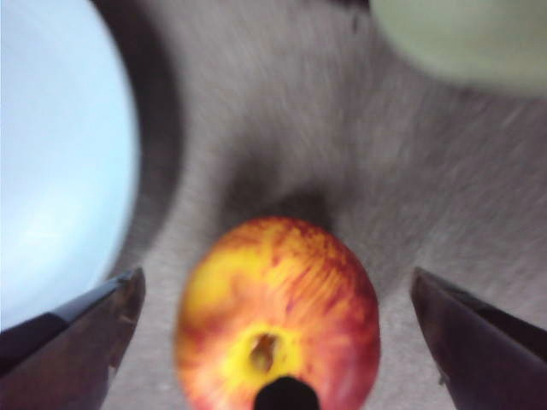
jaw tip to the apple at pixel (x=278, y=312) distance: 25 mm
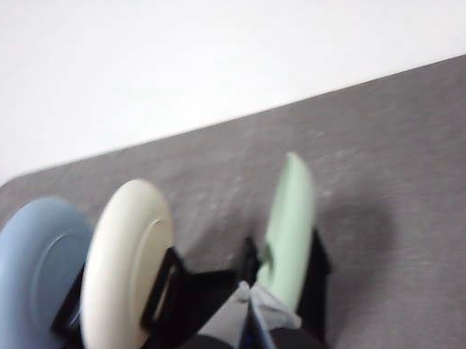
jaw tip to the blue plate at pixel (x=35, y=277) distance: 389 mm
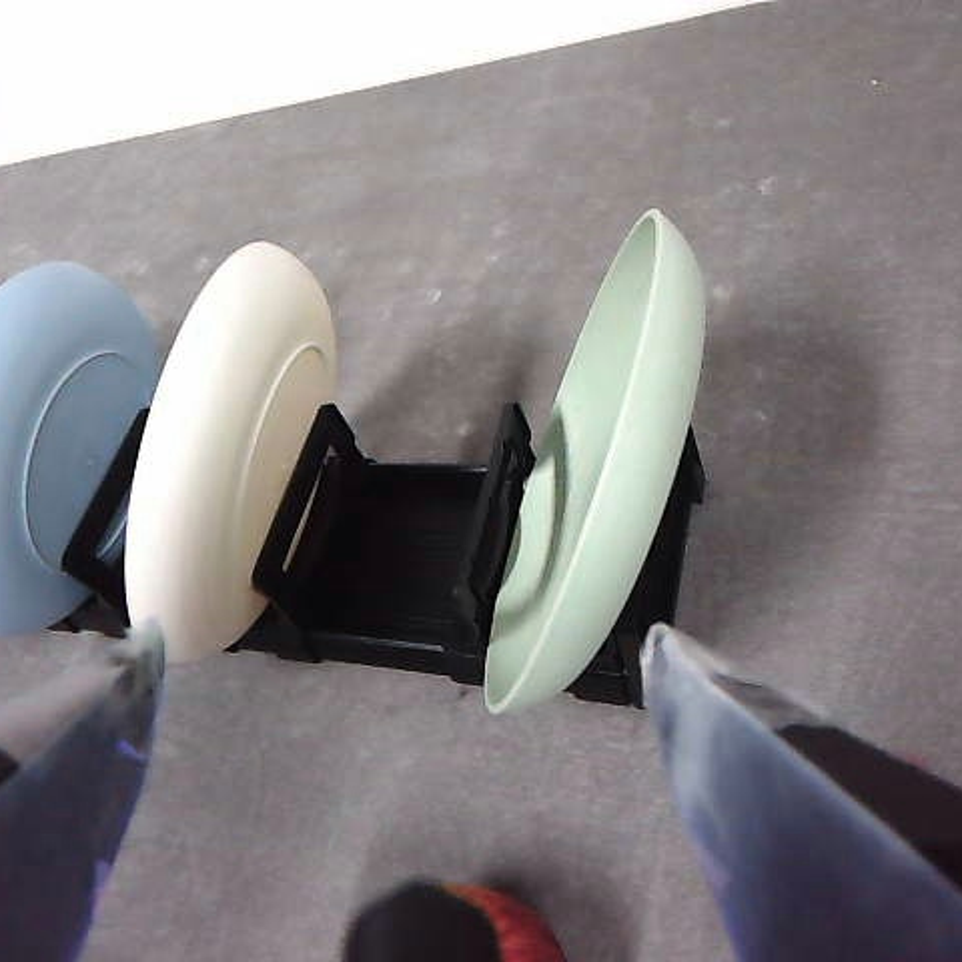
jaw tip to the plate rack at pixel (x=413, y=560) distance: 339 mm
